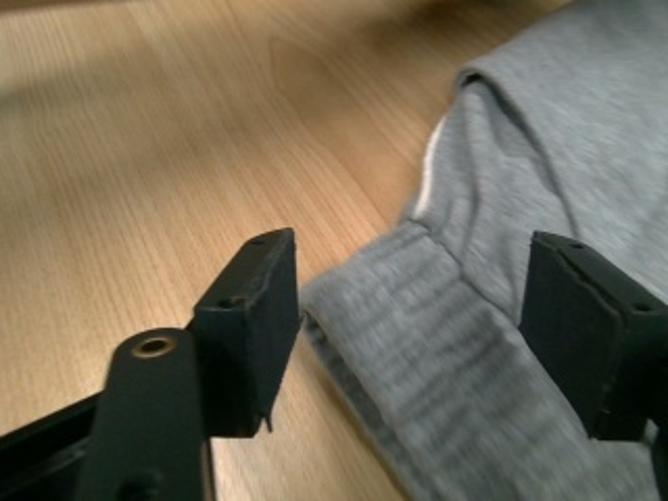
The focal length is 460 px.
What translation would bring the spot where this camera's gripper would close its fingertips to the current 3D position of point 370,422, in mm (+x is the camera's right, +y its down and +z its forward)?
(-10, 38, 4)

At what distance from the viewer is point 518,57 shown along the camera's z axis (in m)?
0.17

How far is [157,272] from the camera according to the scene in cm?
14.4

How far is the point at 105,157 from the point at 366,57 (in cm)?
10.9

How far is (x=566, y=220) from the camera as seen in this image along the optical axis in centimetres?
14.0

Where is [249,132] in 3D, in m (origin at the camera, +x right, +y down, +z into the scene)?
(-0.031, -0.044, 0.173)

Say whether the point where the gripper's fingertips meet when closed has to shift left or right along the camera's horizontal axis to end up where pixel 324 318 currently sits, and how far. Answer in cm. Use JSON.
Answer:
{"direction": "left", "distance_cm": 2.1}

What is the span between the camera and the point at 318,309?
13.0 cm

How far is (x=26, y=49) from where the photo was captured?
8.29 inches

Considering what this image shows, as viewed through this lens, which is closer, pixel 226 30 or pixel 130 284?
pixel 130 284

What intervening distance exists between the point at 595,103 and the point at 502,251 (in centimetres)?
7.9

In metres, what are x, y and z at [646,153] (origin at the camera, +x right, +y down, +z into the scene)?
(0.110, -0.034, 0.150)

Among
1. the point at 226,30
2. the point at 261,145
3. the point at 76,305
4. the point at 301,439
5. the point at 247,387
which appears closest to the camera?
the point at 247,387

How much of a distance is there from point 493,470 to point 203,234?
10.8 cm

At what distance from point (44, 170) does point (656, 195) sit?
0.21m

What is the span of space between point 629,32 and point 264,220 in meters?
0.18

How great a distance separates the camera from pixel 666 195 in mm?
138

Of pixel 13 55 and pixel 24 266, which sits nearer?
pixel 24 266

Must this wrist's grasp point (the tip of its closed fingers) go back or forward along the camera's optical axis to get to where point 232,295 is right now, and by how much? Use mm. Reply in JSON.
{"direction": "back", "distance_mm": 38}

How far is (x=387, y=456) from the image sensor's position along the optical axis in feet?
0.36

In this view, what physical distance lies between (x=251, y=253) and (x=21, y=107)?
15.8 cm

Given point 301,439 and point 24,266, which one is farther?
point 24,266

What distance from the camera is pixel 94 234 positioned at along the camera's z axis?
0.505 ft

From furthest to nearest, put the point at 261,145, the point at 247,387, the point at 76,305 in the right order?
the point at 261,145 → the point at 76,305 → the point at 247,387

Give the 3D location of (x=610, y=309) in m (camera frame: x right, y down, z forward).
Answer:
(0.043, 0.009, 0.067)

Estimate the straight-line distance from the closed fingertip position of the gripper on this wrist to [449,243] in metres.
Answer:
0.04

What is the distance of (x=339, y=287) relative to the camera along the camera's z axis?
0.438 ft
